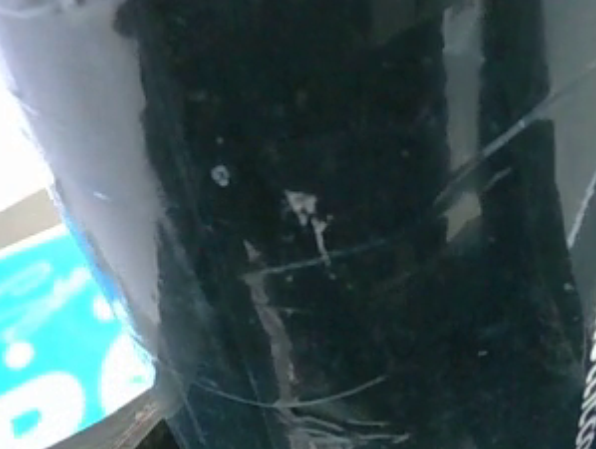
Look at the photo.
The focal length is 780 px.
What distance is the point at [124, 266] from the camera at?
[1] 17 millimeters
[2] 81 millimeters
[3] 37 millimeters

[2]

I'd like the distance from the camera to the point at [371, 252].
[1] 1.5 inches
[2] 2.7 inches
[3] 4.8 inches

[2]

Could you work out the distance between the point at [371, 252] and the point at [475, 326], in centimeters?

1.5 centimeters

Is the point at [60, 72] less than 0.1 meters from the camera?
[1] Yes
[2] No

[1]

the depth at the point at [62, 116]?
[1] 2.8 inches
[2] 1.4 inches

[1]

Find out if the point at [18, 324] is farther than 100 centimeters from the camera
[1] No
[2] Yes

[1]

